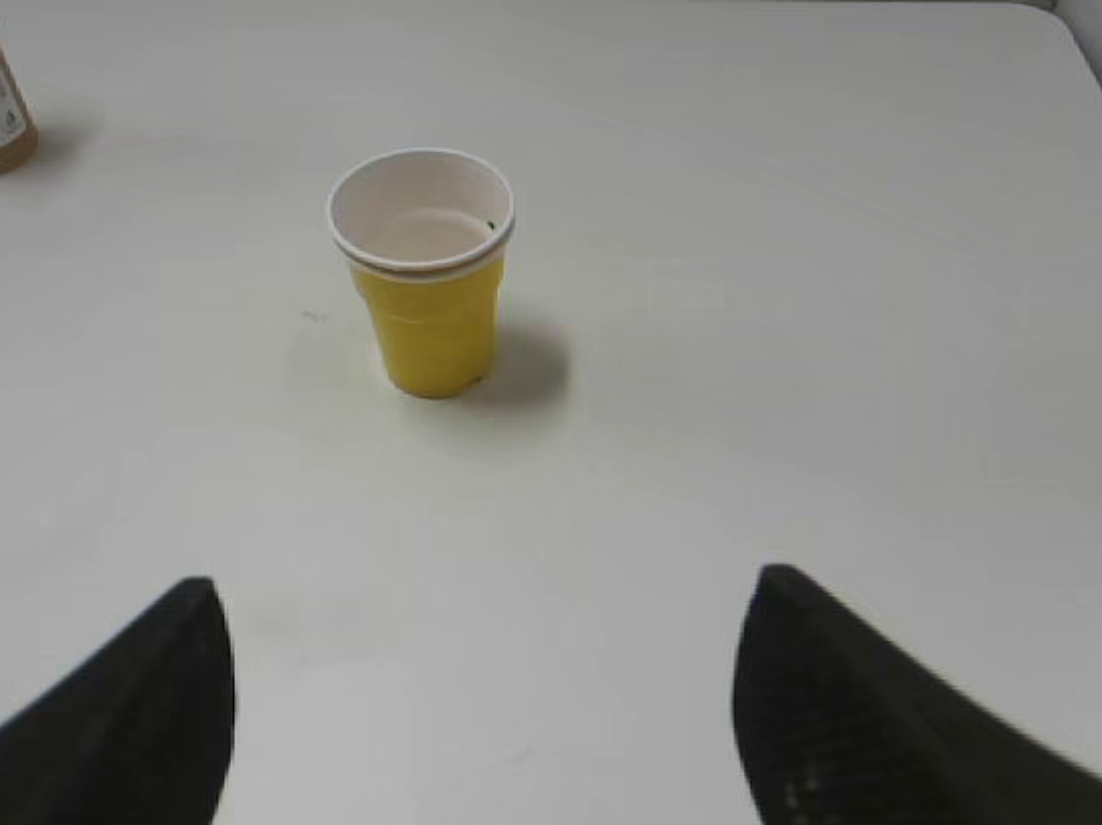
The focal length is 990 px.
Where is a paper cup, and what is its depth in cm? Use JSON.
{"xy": [427, 273], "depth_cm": 35.0}
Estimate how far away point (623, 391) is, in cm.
42.0
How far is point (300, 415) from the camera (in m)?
0.418
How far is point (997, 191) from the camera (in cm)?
48.9
